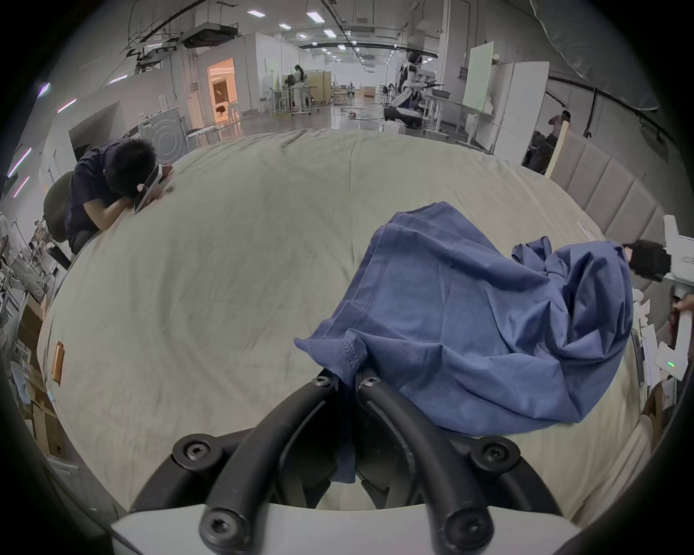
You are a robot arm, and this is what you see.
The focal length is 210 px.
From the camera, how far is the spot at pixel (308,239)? 26 centimetres
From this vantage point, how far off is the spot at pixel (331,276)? 22 centimetres
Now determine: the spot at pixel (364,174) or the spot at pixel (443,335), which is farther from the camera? the spot at pixel (364,174)
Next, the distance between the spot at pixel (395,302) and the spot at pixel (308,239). 14 centimetres
